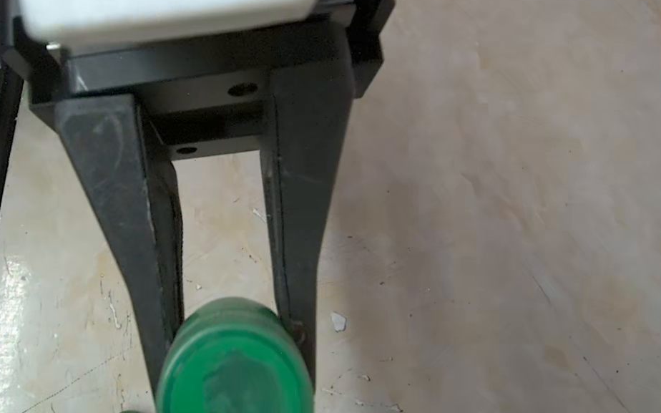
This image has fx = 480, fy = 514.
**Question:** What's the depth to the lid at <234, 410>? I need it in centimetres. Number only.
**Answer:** 9.7

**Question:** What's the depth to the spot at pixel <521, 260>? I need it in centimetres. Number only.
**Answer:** 44.2

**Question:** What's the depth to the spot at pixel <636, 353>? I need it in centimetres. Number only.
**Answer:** 43.7

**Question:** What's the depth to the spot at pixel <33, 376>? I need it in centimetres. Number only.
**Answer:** 29.6

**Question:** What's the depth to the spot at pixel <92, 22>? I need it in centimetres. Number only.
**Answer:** 4.2

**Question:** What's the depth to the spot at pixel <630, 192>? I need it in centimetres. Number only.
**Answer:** 50.4

